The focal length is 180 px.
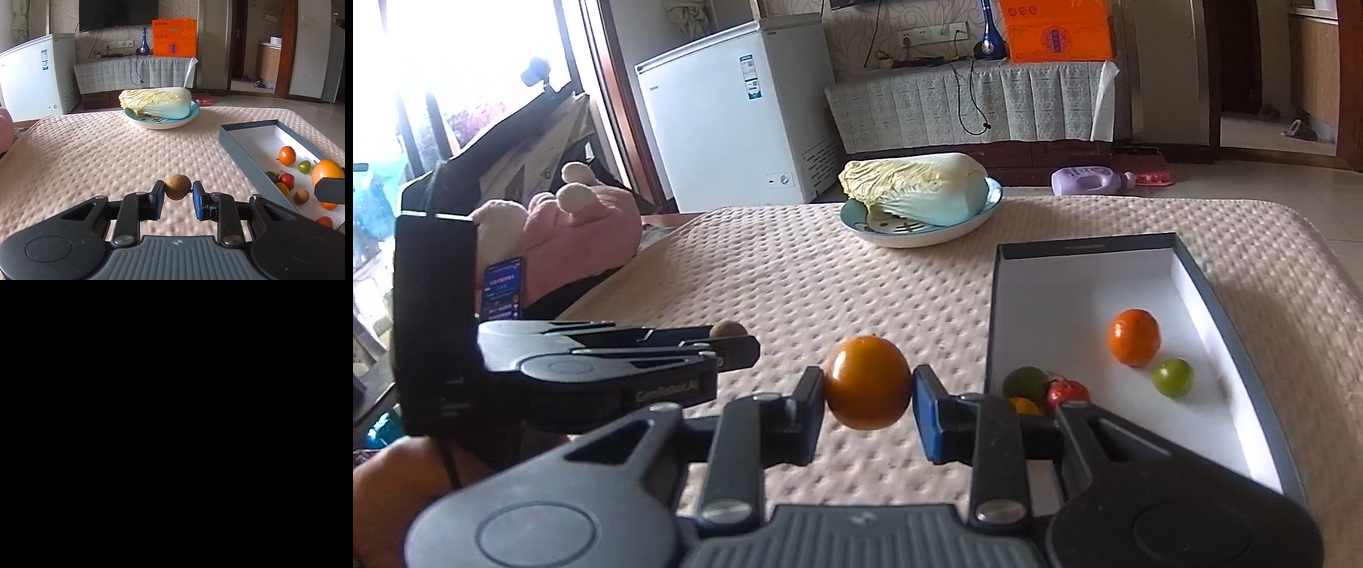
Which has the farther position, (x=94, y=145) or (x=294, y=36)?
(x=294, y=36)

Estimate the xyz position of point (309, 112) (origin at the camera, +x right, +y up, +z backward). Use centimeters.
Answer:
(189.7, 39.4, -201.0)

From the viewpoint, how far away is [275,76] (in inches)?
104.03

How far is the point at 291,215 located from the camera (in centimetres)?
6.9

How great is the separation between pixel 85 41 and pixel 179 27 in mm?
1190

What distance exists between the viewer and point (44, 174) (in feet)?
0.988

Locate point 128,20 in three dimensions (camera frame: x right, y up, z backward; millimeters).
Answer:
(-496, 1339, -1693)

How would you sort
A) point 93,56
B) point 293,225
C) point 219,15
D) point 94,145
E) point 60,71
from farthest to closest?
point 93,56
point 219,15
point 60,71
point 94,145
point 293,225

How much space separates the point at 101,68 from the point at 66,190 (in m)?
1.669

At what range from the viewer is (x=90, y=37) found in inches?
70.92

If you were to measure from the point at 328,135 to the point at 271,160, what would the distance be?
188.7 centimetres

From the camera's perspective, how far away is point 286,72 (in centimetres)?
218.7

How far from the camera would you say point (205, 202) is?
0.111 metres

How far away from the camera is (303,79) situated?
2.194m

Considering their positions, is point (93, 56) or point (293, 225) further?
point (93, 56)

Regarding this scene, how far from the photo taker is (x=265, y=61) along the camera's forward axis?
2889 millimetres

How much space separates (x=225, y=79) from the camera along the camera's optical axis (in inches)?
85.45

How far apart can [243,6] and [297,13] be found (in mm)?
1283

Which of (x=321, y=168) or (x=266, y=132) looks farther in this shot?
(x=266, y=132)

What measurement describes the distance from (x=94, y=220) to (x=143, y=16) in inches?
85.11

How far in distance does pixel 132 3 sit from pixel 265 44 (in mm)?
2501

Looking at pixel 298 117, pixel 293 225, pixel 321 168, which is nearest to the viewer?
pixel 293 225

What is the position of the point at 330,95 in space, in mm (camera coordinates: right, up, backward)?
(2863, 835, -2359)
